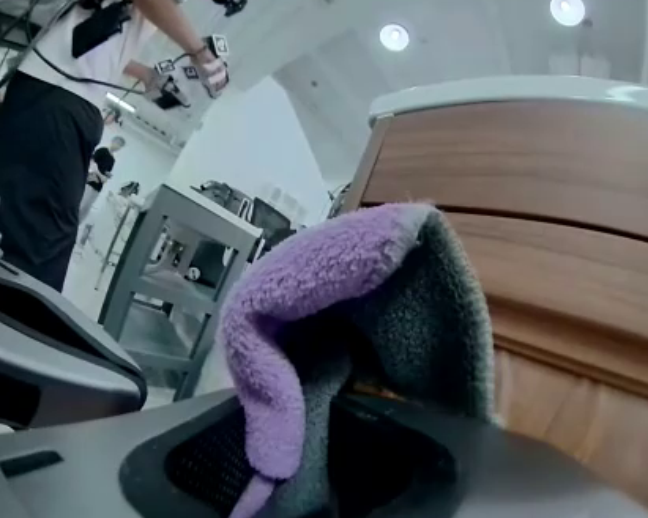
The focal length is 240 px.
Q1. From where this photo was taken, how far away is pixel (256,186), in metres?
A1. 3.604 metres

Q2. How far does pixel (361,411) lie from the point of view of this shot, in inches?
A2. 2.8 inches

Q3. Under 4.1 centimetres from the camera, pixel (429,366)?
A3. no

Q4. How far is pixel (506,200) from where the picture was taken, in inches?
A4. 3.5 inches

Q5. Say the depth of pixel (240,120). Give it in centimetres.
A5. 313.2 centimetres

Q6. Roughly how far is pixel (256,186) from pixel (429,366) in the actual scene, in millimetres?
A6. 3882 millimetres

